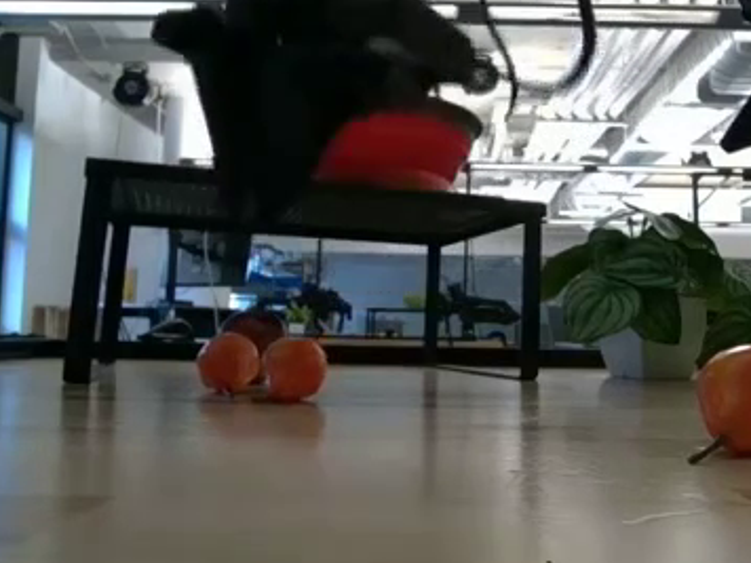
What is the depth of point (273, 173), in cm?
30.4
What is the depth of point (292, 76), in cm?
28.6
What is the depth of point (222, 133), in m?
0.326
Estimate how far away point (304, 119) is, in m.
0.306
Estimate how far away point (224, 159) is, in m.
0.327
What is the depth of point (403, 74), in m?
0.364
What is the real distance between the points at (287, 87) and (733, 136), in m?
0.367
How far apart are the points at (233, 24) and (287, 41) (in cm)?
2.8
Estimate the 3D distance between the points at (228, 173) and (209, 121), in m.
0.027
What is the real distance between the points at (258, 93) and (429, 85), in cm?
9.2
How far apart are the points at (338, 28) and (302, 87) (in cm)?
4.1
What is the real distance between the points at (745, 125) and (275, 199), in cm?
37.0
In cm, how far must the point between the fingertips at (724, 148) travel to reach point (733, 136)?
1.2
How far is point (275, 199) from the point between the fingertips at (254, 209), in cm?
2.1
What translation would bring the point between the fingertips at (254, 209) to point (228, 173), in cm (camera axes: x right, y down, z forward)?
-1.3, -1.7, 0.2
